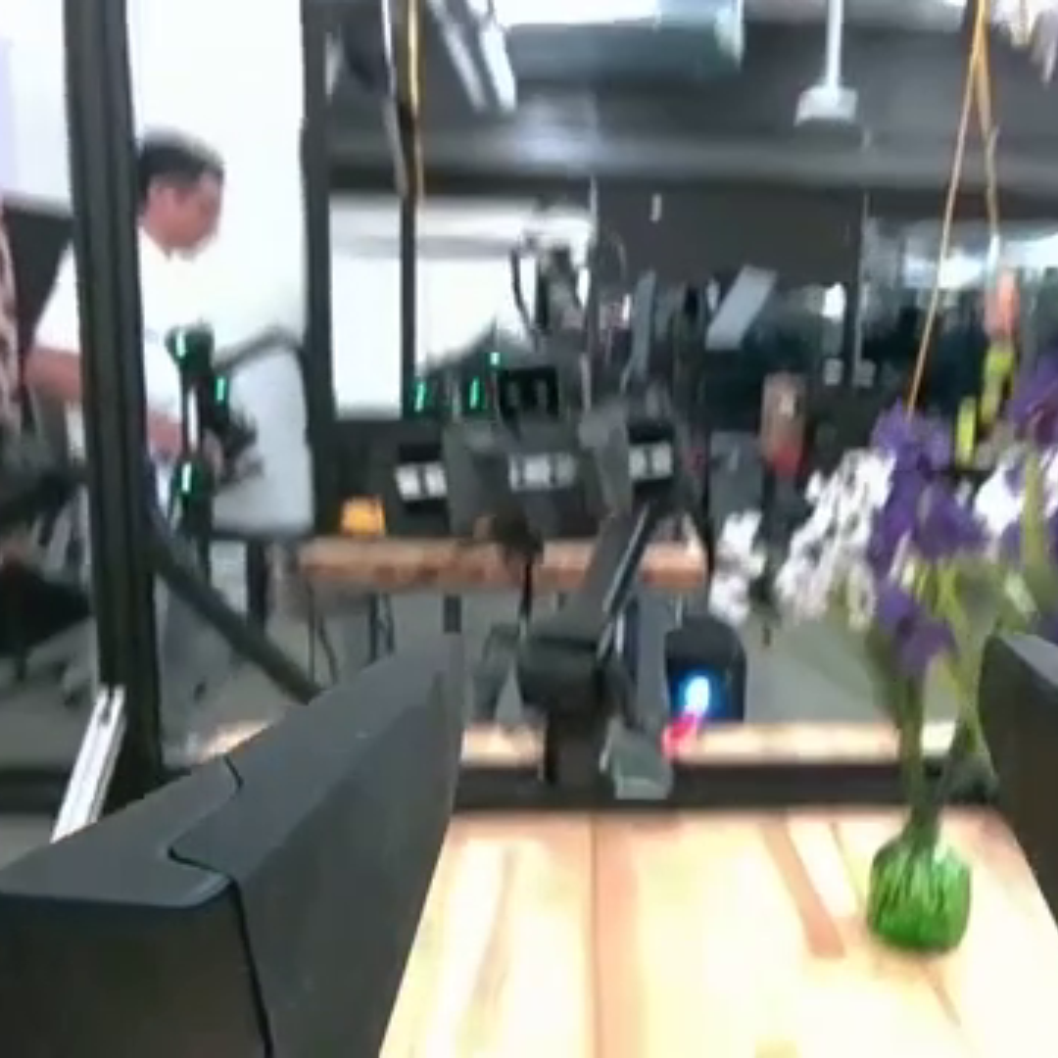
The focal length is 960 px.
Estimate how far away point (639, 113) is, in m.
4.58
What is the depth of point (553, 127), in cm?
460.3
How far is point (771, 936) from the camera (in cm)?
64.3
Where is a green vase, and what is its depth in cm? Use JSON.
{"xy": [918, 868], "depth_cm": 63.1}
